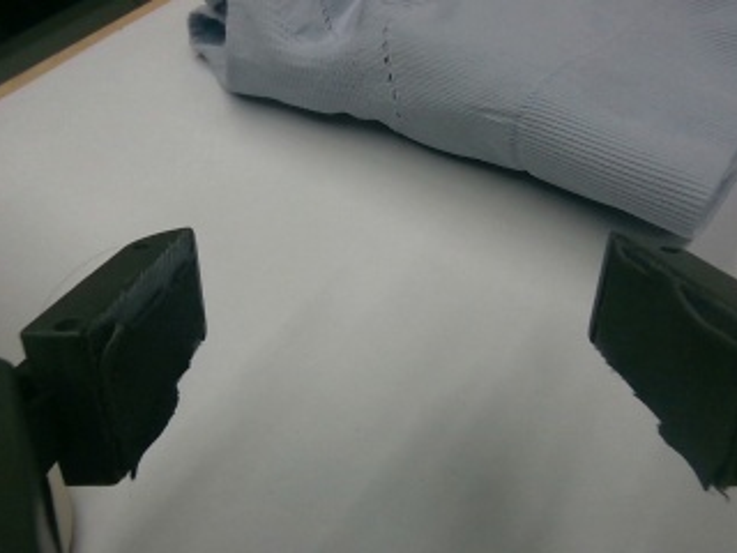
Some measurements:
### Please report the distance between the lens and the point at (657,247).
About 91 mm.

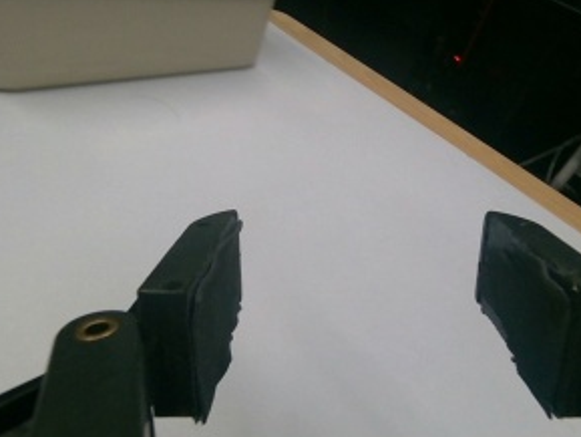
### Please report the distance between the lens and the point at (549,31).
About 1426 mm.

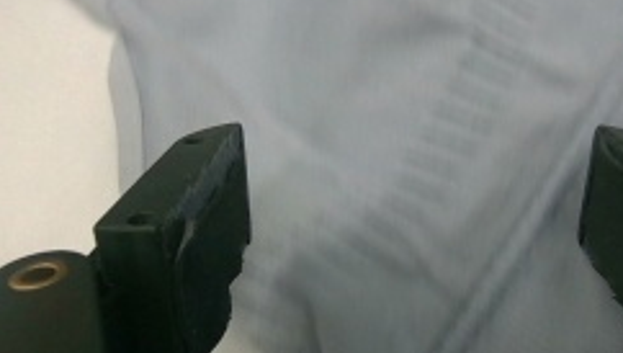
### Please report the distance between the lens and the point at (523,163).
About 114 mm.

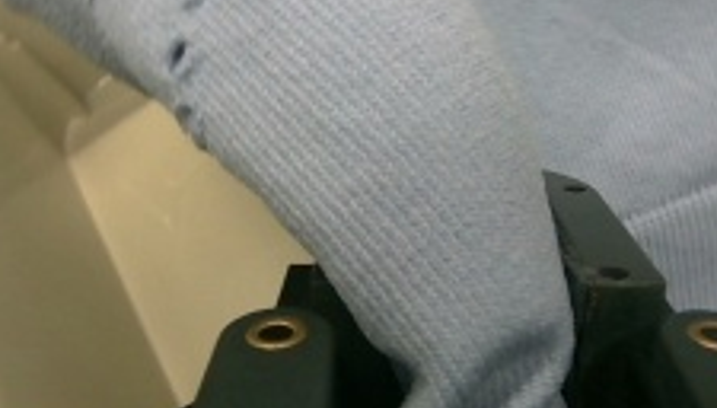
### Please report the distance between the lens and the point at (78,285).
About 185 mm.

